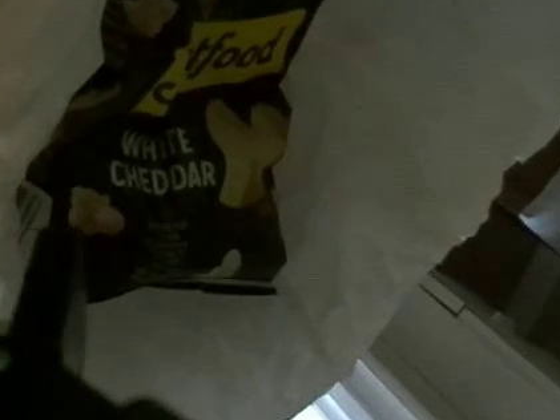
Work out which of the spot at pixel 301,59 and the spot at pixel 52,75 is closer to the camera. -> the spot at pixel 52,75
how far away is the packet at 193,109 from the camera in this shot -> 352 mm
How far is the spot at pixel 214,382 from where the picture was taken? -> 373 mm
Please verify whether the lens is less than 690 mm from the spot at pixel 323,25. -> yes
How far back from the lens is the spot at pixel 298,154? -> 372 mm
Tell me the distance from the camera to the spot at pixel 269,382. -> 371 mm
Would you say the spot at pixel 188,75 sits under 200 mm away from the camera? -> no
